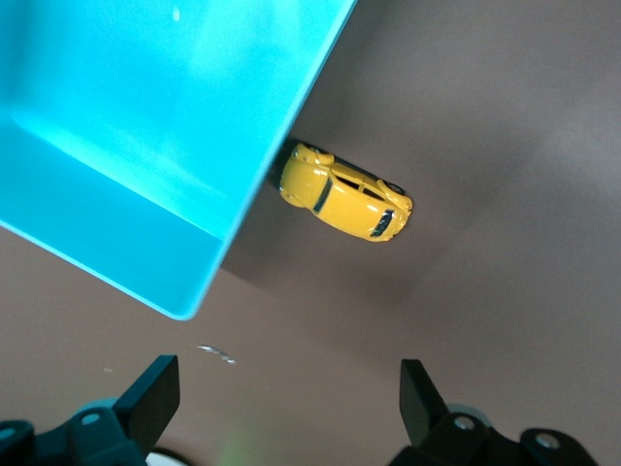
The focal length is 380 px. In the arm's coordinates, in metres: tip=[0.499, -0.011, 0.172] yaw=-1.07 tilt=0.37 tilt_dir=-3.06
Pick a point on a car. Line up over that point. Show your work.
Car: at (346, 194)
Spot straight below the gripper: (333, 223)
Gap right in the image ≈ 0.014 m
Gap up in the image ≈ 0.038 m
Image right, in the arm's axes = (cos(yaw), sin(yaw)) = (cos(-1.07), sin(-1.07)) = (0.480, -0.877)
Image up, in the arm's axes = (-sin(yaw), cos(yaw)) = (0.877, 0.480)
Move = gap right × image right + gap up × image up = 0.014 × (0.480, -0.877) + 0.038 × (0.877, 0.480) = (0.040, 0.006) m
New position = tip + move = (0.499, -0.011) + (0.040, 0.006) = (0.539, -0.005) m
Length of the move = √(0.040² + 0.006²) = 0.040 m
Lined up to begin with (within 0.02 m)? 0.040 ≥ 0.02, so no
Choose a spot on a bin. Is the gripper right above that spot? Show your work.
Bin: at (146, 127)
Spot straight below the gripper: (333, 223)
Gap right in the image ≈ -0.156 m
Gap up in the image ≈ 0.081 m
Image right, in the arm's axes = (cos(yaw), sin(yaw)) = (cos(-1.07), sin(-1.07)) = (0.480, -0.877)
Image up, in the arm's axes = (-sin(yaw), cos(yaw)) = (0.877, 0.480)
Move = gap right × image right + gap up × image up = -0.156 × (0.480, -0.877) + 0.081 × (0.877, 0.480) = (-0.004, 0.176) m
New position = tip + move = (0.499, -0.011) + (-0.004, 0.176) = (0.495, 0.165) m
Length of the move = √((-0.004)² + 0.176²) = 0.176 m
Lined up (within 0.02 m)? 0.176 ≥ 0.02, so no
